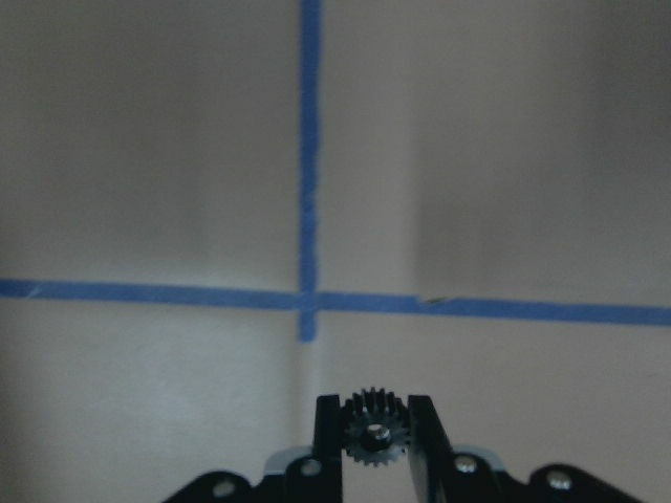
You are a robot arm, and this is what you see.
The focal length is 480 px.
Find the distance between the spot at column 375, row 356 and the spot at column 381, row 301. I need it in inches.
Just about 1.2in.
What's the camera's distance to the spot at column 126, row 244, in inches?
Somewhere near 9.4in.
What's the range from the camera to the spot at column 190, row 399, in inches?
Maybe 10.0in.
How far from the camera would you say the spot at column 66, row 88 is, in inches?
8.9in or so.
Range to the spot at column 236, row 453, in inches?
About 10.2in.
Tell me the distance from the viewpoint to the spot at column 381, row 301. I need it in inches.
Approximately 9.5in.
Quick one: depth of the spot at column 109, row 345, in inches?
9.8in.
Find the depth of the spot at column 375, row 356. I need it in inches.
That's 9.7in.
